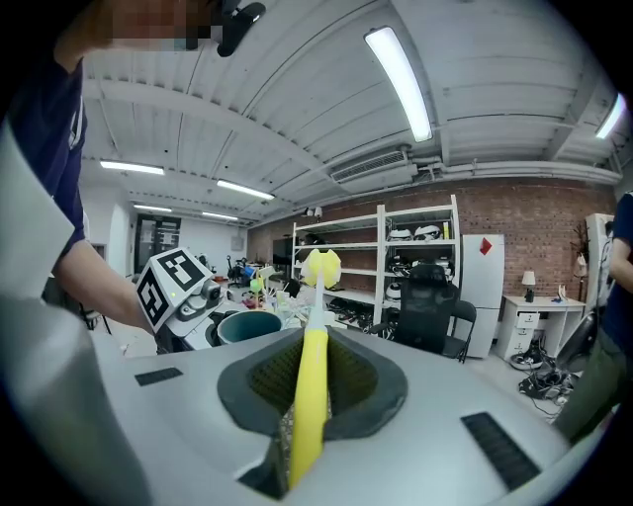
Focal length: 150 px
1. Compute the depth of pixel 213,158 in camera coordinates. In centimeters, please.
Around 200.5 cm
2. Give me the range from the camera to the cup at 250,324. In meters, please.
Around 0.195 m
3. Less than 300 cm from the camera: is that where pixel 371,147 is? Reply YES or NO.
YES
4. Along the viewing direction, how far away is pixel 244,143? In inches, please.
Around 70.2 in
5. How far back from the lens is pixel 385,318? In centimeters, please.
Around 192.6 cm
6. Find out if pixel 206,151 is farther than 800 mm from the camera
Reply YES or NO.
YES
